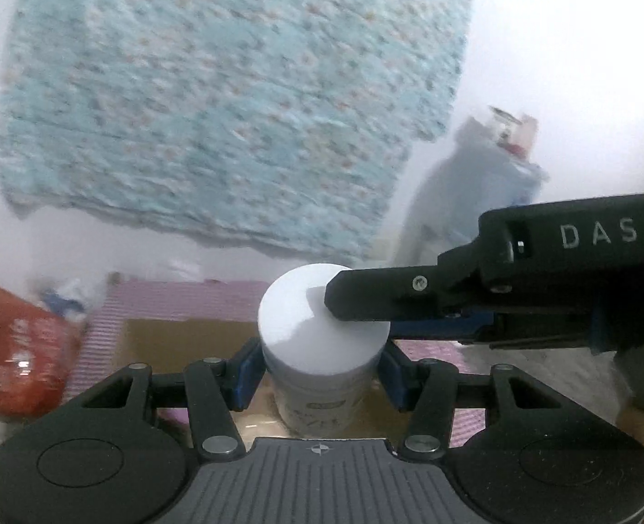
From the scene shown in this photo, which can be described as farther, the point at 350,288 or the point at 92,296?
the point at 92,296

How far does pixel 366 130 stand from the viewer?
92.0cm

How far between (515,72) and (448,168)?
448 millimetres

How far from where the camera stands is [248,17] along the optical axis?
2.205 feet

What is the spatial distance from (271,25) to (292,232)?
1.980 feet

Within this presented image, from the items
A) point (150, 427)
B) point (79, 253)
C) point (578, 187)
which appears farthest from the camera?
point (578, 187)

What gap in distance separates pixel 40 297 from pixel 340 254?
3.445 feet

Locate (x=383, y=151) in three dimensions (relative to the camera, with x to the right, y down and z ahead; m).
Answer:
(0.183, -0.328, 0.968)

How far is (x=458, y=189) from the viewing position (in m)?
1.04

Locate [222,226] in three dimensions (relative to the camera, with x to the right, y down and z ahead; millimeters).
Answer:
(-288, -104, 964)

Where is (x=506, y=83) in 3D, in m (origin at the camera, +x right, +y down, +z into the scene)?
(0.625, -0.605, 0.926)

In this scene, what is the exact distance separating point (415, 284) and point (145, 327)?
322 mm

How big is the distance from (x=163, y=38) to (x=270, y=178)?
49.0 centimetres

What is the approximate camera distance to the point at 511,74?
0.91 metres

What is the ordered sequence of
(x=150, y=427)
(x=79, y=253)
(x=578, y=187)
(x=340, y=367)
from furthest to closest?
1. (x=578, y=187)
2. (x=79, y=253)
3. (x=340, y=367)
4. (x=150, y=427)

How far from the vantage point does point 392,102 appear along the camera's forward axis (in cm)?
89.0

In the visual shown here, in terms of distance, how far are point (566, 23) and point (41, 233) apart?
201.1cm

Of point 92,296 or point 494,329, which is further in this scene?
point 92,296

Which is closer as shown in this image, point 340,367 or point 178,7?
point 340,367

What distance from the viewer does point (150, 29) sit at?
0.61 metres

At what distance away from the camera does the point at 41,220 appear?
0.79 meters

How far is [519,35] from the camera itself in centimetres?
83.3

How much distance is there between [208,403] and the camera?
0.08m
